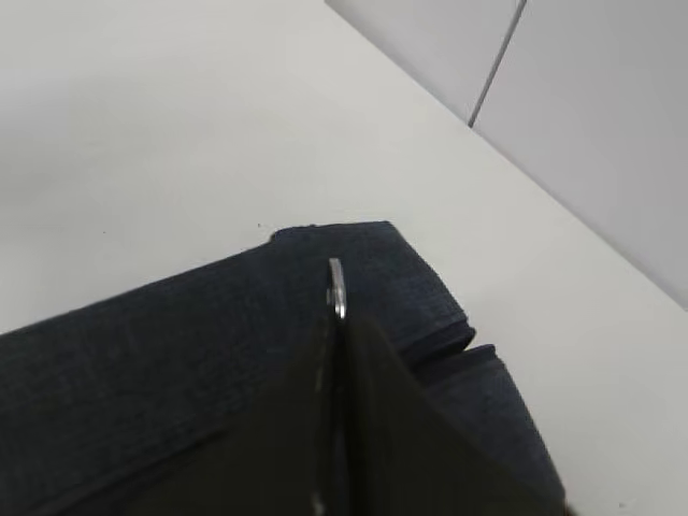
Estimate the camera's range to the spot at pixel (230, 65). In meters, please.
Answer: Relative to the camera, the spot at pixel (230, 65) sits at a depth of 0.569 m.
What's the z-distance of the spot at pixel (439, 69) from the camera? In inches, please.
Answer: The camera is separated from the spot at pixel (439, 69) by 22.2 in.
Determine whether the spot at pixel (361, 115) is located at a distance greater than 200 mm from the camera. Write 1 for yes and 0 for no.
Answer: 1
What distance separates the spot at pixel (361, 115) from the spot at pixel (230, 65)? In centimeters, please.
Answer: distance from the spot at pixel (361, 115) to the spot at pixel (230, 65) is roughly 15.6 cm
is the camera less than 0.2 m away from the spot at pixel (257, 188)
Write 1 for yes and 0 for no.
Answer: 0
